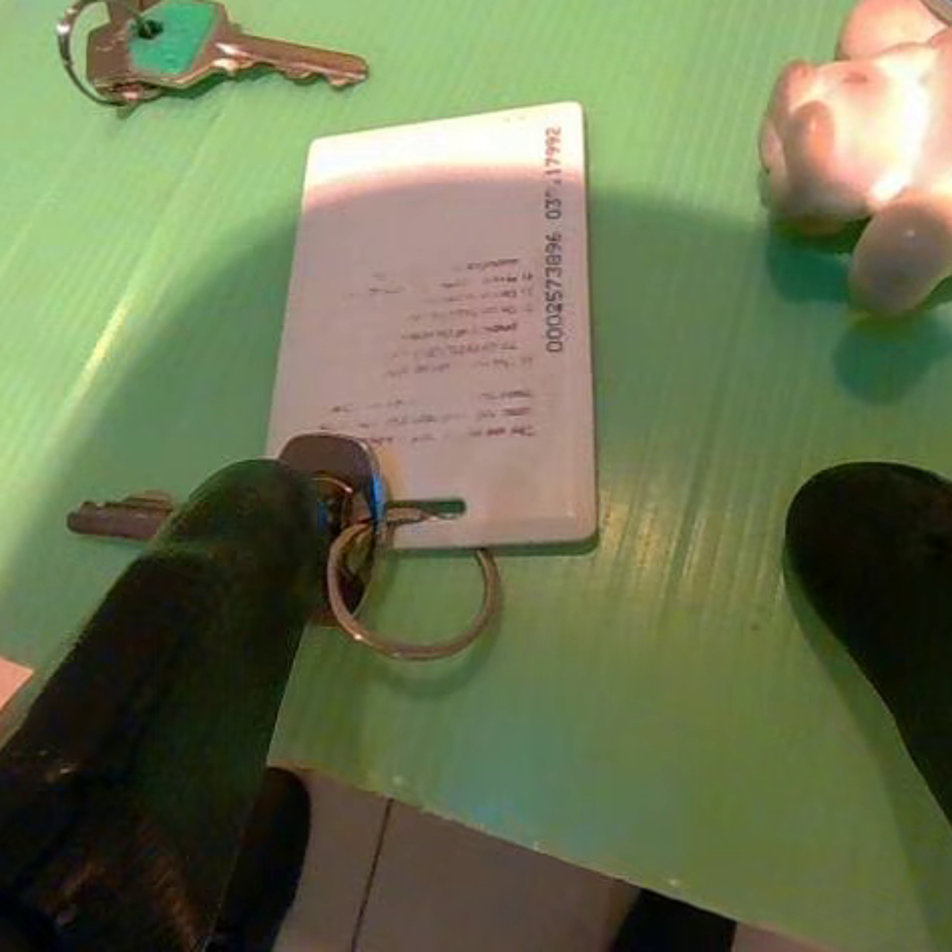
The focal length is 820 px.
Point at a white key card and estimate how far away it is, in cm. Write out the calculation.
Location: (440, 308)
Edge pixels: (281, 335), (588, 323)
Size in pixels = sqrt((588 - 281)**2 + (335 - 323)**2) = 307 px
True size ~ 4.8 cm
Depth = focal length * true size / size in pixels = 820 * 4.8 / 307 = 12.8 cm
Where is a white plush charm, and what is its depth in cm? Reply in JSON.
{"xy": [892, 151], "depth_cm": 10.4}
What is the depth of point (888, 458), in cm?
10.9
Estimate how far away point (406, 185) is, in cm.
13.5
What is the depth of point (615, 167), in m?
0.135
